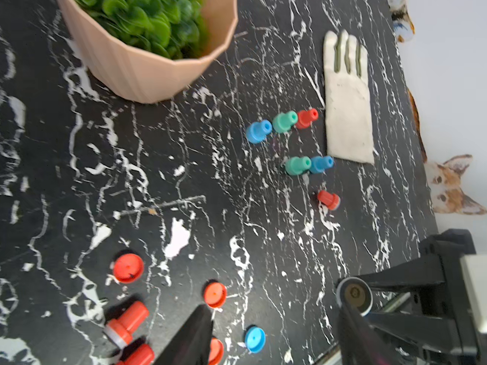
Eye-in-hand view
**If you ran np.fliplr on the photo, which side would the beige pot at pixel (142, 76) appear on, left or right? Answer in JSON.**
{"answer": "right"}

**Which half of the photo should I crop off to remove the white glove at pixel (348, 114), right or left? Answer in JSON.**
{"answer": "right"}

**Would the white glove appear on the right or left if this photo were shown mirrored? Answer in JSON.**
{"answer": "left"}

